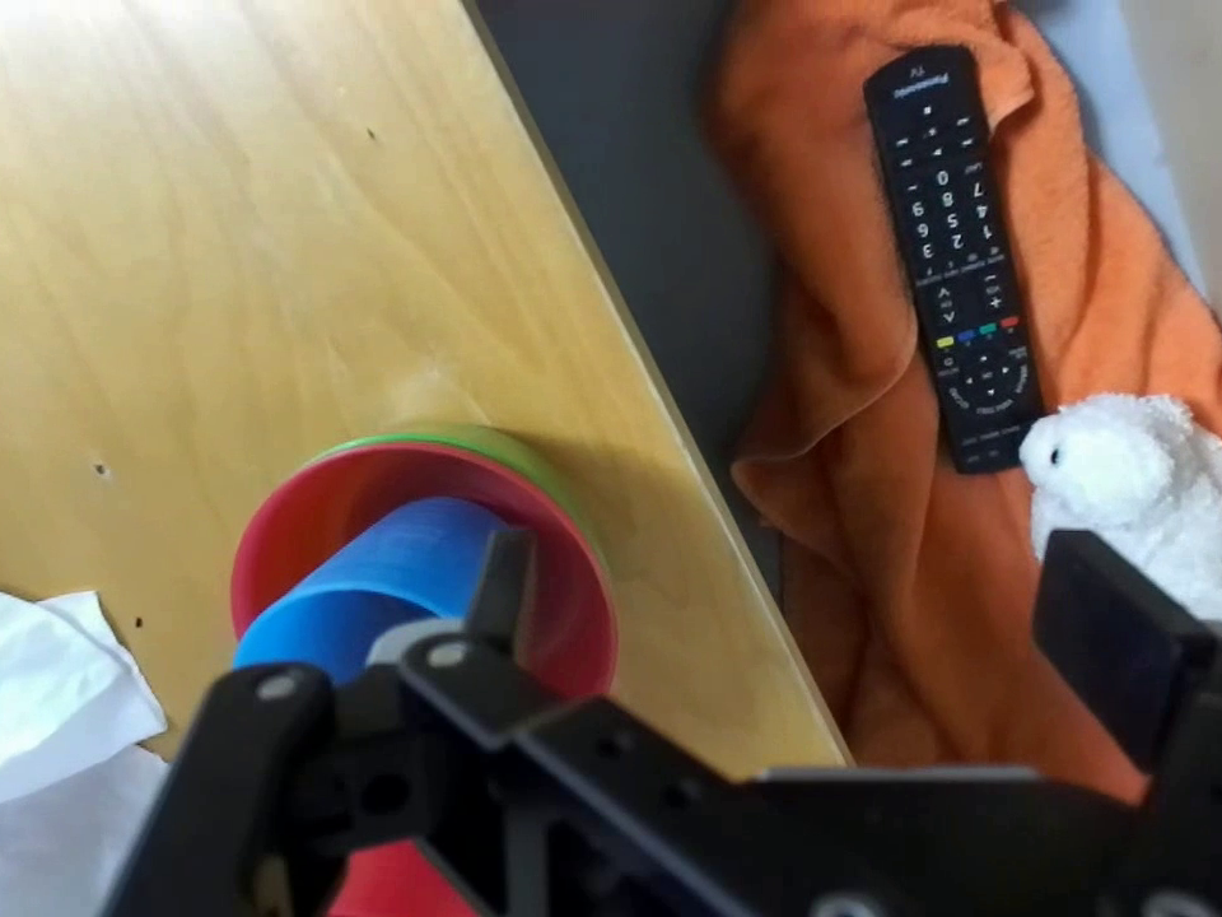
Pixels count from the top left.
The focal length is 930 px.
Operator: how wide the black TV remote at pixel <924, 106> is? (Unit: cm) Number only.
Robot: 5.0
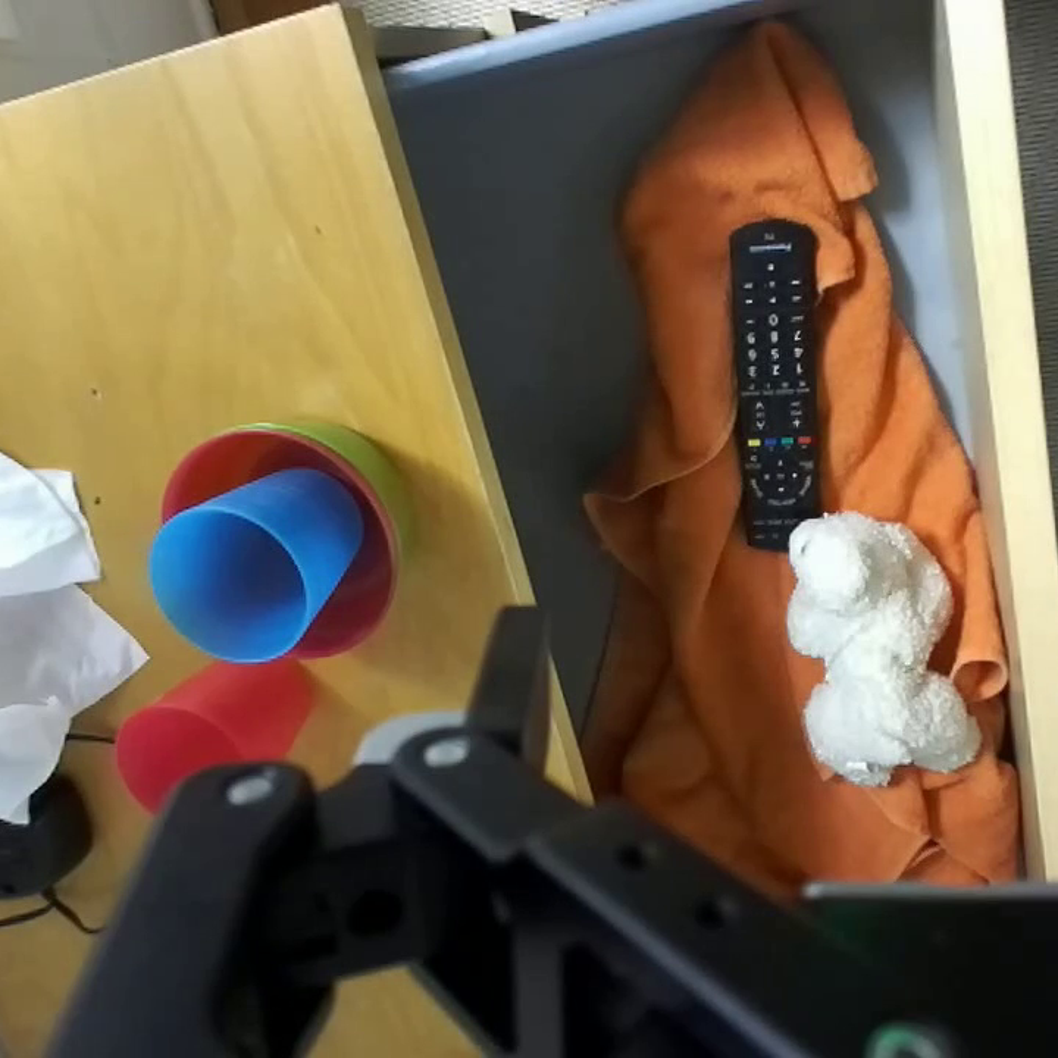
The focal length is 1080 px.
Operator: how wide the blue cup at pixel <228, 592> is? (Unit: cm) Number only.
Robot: 9.4
